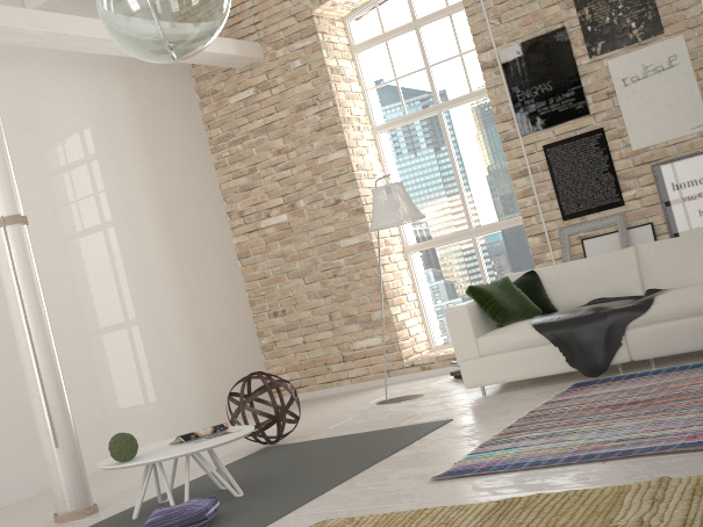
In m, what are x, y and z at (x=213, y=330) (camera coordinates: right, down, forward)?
(-1.37, 0.67, 10.34)

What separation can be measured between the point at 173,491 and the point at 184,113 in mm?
5433

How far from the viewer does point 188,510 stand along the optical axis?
4.88 m

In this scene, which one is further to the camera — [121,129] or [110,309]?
[121,129]

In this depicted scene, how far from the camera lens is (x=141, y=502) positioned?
18.4 ft

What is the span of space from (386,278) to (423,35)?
8.03 ft

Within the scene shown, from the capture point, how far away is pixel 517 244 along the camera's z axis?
1043 centimetres

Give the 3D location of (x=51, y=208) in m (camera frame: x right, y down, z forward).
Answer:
(-2.56, -0.48, 8.67)

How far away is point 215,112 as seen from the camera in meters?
11.0

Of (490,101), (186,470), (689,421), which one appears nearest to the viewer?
(689,421)

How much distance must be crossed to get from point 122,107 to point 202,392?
2.89 meters

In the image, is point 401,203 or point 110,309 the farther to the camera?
point 110,309

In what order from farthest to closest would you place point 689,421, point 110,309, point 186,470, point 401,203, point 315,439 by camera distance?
point 110,309 → point 401,203 → point 315,439 → point 186,470 → point 689,421

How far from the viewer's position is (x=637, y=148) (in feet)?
30.1

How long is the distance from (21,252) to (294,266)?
4.79m

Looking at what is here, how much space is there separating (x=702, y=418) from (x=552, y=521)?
1.63 m

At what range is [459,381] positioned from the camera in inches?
360

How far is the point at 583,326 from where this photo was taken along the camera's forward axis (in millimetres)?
7340

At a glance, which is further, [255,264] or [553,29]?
[255,264]

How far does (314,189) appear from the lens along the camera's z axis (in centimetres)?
1055

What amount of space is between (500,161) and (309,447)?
4417 millimetres

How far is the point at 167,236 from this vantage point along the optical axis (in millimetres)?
10051

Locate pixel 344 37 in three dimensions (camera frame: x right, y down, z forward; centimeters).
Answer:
(-8, -232, 1089)
